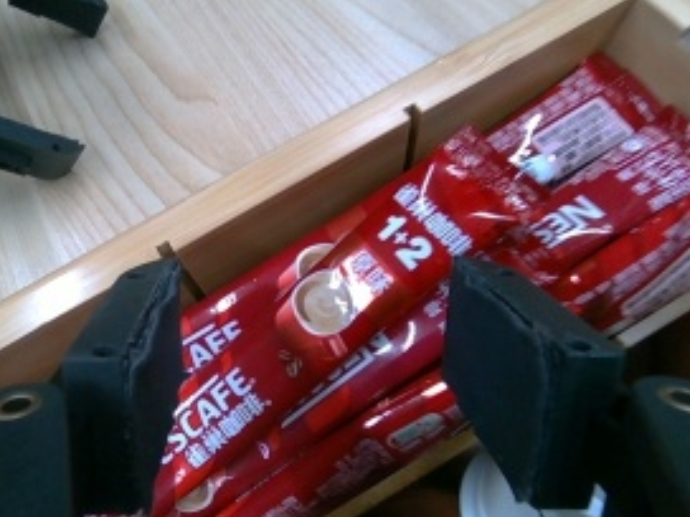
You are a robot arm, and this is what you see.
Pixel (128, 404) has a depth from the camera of 6.6 centimetres.
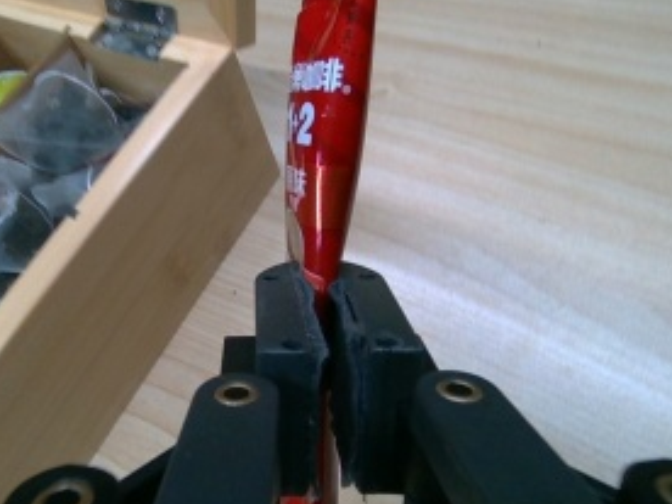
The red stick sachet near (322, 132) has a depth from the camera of 10.0 centimetres.
